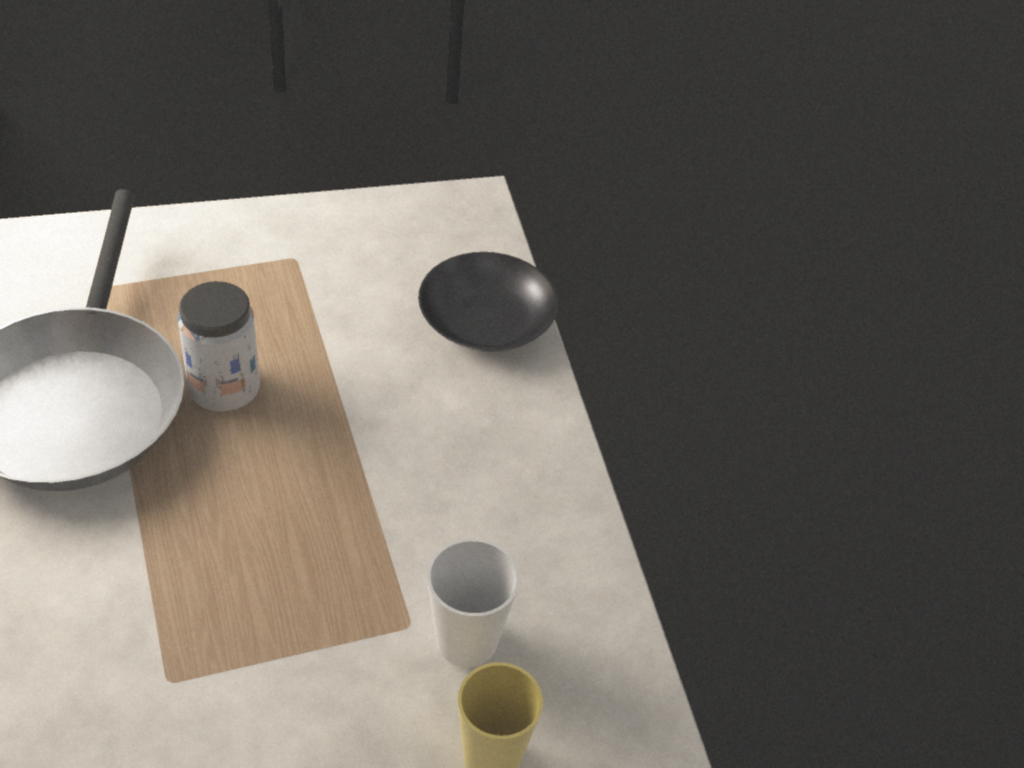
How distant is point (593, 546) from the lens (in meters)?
1.359

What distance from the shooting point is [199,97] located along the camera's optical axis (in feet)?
9.636

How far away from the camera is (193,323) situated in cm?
134.6

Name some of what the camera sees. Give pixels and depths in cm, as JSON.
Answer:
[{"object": "pan", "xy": [84, 384], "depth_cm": 144.4}, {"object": "jar", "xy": [219, 346], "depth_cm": 135.9}]

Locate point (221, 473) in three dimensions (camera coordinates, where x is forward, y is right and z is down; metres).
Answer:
(1.383, -0.297, 0.092)

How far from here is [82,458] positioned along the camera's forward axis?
4.519 ft

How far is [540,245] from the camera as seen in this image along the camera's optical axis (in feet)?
8.860

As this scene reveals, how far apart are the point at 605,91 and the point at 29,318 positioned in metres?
1.874

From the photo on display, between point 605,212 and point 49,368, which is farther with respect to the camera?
point 605,212

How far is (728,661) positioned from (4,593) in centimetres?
117.5

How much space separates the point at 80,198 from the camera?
2.687 meters

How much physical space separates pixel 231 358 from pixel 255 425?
88mm

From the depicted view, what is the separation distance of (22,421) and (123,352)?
13.1 centimetres

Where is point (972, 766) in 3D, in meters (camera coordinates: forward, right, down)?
(2.000, 0.681, 0.566)

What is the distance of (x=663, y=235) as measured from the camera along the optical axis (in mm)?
2750

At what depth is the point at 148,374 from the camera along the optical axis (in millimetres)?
1458

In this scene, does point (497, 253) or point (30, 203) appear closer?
point (497, 253)

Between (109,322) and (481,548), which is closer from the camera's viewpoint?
(481,548)
